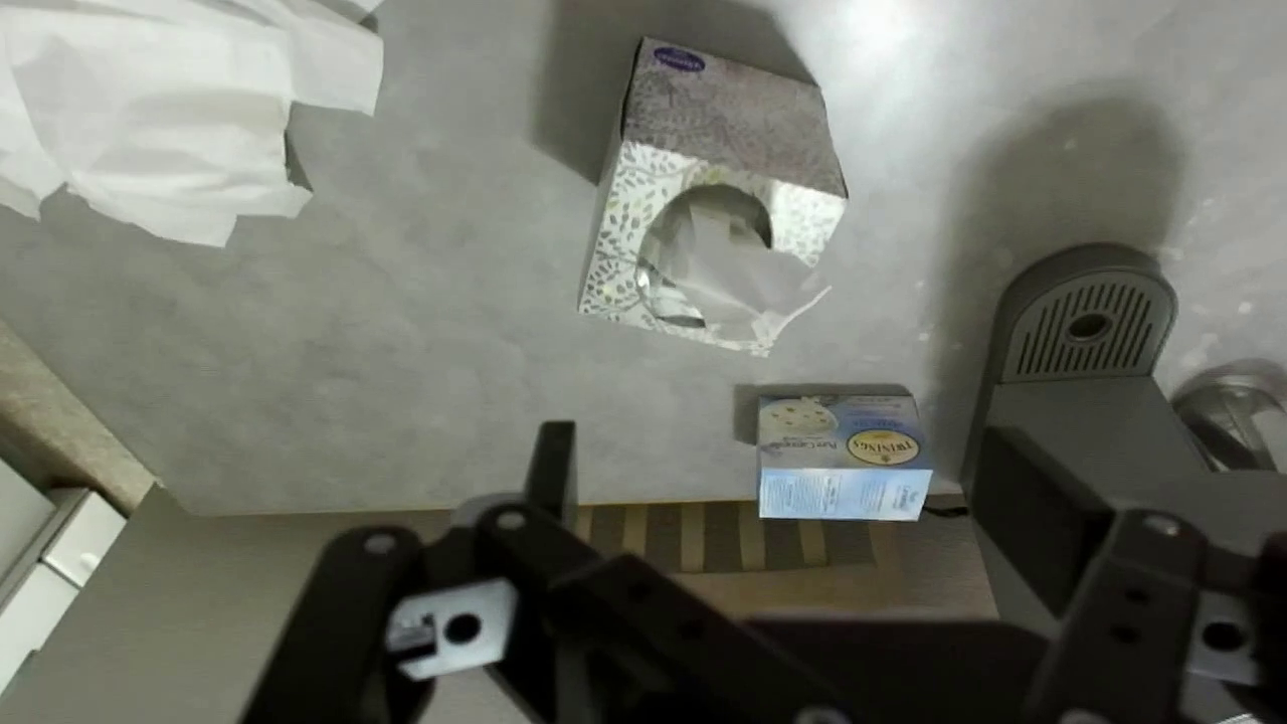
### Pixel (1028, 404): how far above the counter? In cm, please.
5.1 cm.

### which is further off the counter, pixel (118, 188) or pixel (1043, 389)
Pixel (118, 188).

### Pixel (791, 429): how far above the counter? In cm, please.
4.3 cm.

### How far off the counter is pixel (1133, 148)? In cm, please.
0.0 cm.

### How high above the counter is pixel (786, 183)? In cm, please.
13.0 cm.

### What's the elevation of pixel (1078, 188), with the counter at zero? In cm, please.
0.0 cm.

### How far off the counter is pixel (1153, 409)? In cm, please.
6.3 cm.

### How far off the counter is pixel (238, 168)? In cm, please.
7.3 cm.

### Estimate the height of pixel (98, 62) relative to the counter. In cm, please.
6.0 cm.

